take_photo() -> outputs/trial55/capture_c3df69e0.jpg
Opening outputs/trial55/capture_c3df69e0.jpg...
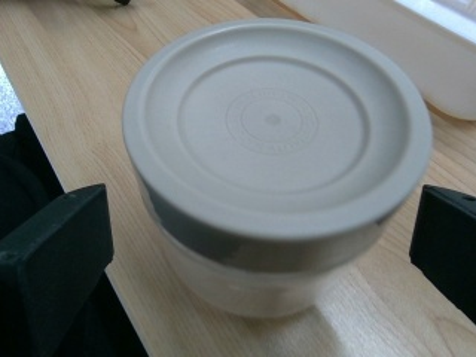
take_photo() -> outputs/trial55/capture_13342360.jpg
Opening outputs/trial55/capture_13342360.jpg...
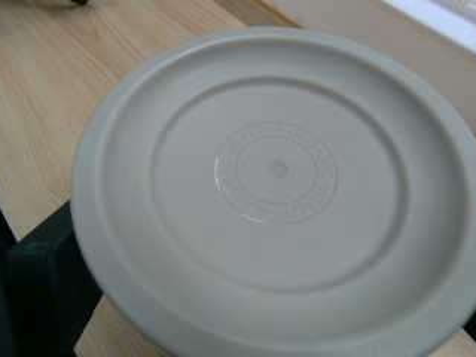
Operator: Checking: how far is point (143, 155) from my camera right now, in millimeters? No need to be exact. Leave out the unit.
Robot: 77
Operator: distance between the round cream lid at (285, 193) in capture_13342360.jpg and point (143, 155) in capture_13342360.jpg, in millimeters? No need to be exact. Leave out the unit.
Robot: 35
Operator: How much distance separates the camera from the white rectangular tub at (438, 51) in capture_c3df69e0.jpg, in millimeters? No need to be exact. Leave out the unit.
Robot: 180
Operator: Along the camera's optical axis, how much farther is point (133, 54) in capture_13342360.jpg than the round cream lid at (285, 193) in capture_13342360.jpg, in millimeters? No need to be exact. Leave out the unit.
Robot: 137
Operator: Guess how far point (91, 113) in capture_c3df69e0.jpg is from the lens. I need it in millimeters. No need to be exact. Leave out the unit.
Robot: 202
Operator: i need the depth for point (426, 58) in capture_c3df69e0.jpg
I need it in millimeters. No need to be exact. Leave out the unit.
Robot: 189
